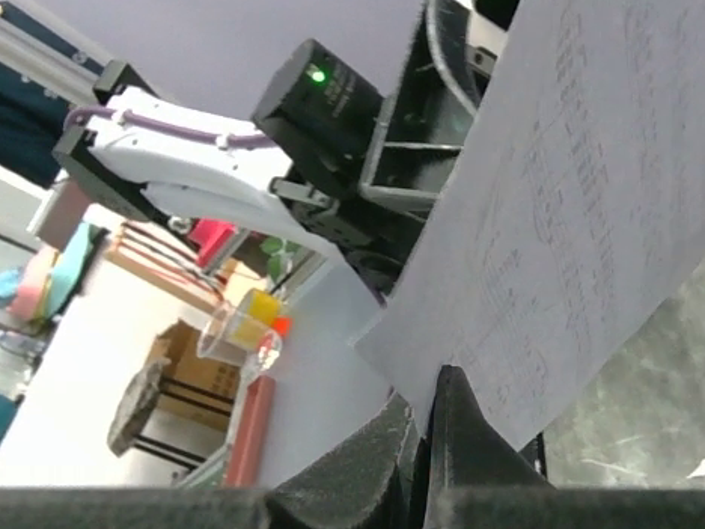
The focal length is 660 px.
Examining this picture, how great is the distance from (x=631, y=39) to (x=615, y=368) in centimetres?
31.8

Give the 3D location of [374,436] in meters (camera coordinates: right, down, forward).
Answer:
(0.003, 0.025, 0.097)

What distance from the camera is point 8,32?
0.791 m

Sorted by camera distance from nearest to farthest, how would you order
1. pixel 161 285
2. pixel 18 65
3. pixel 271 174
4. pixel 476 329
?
pixel 476 329 → pixel 271 174 → pixel 18 65 → pixel 161 285

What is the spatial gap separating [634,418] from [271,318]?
0.714 meters

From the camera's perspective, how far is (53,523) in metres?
0.035

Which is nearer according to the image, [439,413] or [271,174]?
[439,413]

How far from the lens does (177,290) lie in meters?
2.656

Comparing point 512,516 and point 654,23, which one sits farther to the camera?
point 654,23

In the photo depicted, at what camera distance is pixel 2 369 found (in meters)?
3.076

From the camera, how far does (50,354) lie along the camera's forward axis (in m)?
2.800

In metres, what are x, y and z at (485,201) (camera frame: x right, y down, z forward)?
(0.027, -0.013, 0.132)

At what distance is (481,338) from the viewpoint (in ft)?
0.476

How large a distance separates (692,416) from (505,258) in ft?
0.919

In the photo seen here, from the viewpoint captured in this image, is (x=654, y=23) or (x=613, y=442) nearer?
(x=654, y=23)

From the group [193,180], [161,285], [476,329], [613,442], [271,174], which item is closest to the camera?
[476,329]

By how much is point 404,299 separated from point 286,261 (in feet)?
3.414

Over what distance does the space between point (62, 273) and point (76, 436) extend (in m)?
0.757

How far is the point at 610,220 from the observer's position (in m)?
0.173

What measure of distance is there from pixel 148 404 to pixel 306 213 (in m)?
2.015

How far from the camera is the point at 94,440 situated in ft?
8.794

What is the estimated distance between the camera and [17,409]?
113.56 inches

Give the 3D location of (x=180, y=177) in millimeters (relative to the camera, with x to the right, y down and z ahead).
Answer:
(-129, -67, 536)
